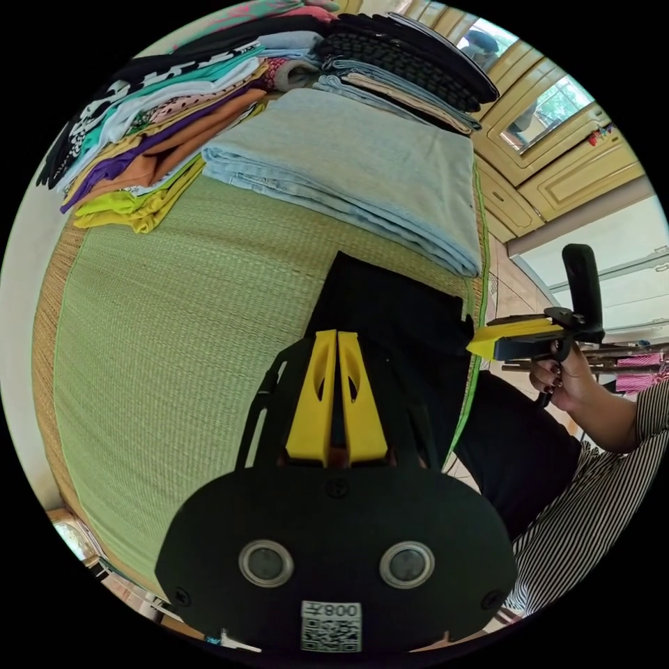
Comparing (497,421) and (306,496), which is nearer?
(306,496)

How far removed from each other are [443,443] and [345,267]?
0.314m

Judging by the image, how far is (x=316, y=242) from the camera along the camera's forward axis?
0.265 m

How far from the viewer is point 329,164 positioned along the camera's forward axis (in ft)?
0.710

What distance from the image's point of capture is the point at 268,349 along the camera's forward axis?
9.82 inches

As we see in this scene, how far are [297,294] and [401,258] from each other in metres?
0.169

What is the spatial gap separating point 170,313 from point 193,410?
5.82 inches

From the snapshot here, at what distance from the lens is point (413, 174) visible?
0.255 metres

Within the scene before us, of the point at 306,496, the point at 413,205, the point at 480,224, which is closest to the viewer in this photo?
the point at 306,496

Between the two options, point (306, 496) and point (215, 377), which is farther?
point (215, 377)

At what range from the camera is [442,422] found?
0.882 ft

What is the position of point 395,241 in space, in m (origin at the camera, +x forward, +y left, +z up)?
(0.280, -0.094, 0.159)

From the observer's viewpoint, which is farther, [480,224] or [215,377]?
[480,224]

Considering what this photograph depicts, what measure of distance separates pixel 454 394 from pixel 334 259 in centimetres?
27.7

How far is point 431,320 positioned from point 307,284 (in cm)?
18.6

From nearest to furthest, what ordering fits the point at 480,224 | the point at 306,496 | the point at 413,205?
the point at 306,496, the point at 413,205, the point at 480,224

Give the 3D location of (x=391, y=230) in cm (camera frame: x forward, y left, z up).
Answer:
(26.3, -8.3, 16.8)

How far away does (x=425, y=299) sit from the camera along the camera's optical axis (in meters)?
0.273

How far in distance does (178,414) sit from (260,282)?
0.770 feet

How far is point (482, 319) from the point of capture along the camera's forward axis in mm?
294

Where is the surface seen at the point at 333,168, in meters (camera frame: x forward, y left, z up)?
(0.218, 0.005, 0.251)

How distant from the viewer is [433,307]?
27.4 cm

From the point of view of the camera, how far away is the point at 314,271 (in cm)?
26.2
